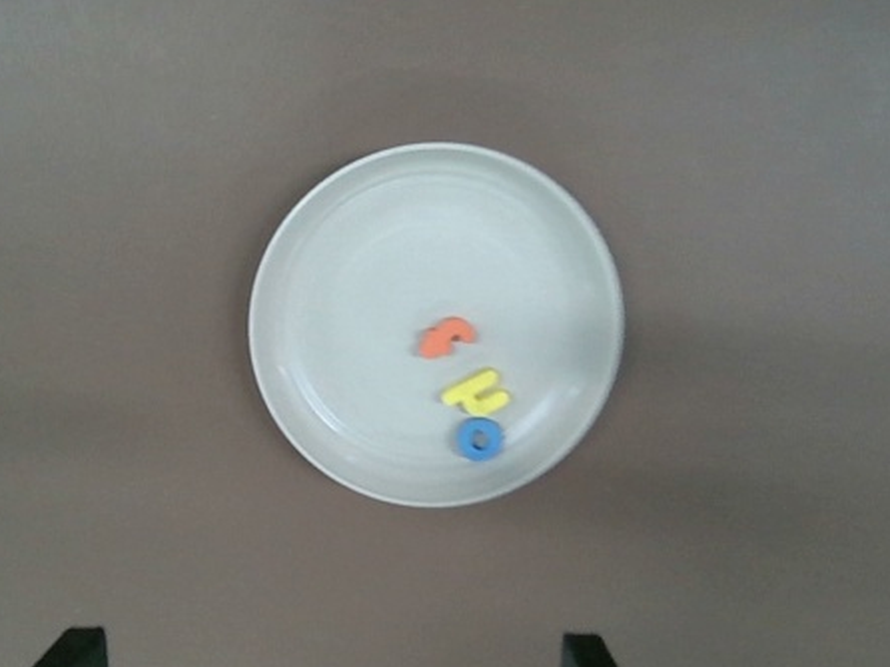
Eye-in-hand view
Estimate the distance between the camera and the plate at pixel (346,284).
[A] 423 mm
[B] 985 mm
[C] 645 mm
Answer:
[A] 423 mm
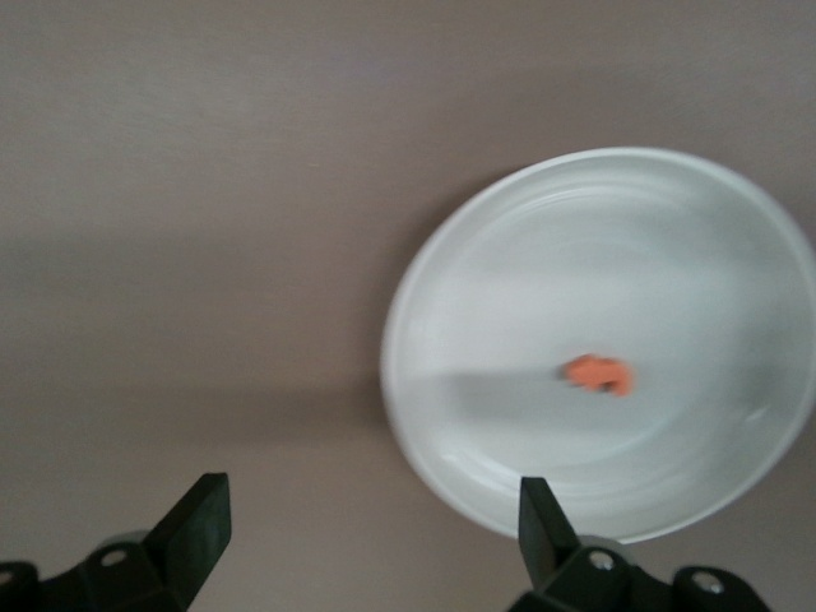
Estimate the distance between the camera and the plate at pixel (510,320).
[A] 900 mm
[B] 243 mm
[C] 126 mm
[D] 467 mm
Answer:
[B] 243 mm
